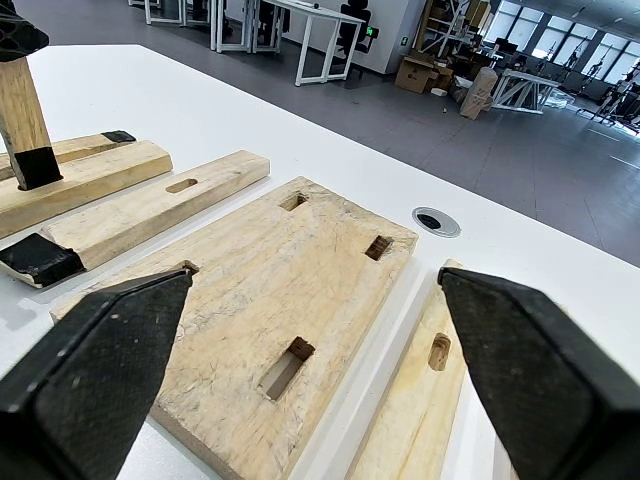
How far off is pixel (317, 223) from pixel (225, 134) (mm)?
It comes to 232 millimetres.

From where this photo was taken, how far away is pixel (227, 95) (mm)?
Its depth is about 518 millimetres.

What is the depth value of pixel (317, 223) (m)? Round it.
Approximately 0.26 metres.

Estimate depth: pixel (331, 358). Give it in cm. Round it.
It's roughly 17 centimetres from the lens.

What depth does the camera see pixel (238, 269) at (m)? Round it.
About 0.20 metres from the camera.

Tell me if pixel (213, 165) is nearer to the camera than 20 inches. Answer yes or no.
yes

